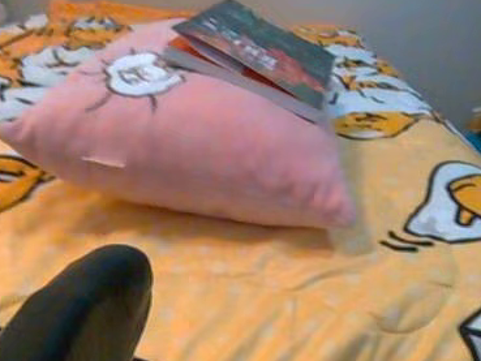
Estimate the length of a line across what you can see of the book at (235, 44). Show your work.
Physical size ≈ 14.8 cm
Edges: (180, 22), (327, 83)
Apparent size = sqrt((327 - 180)^2 + (83 - 22)^2) = 159 px
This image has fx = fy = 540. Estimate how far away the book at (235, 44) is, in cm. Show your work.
Distance = focal length * physical size / apparent size = 540 * 14.8 / 159 = 50.3 cm
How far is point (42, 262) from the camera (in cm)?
39.8
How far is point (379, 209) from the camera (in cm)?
48.5
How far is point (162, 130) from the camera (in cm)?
38.6
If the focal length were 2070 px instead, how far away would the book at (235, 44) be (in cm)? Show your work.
Distance = focal length * physical size / apparent size = 2070 * 14.8 / 159 = 192.7 cm
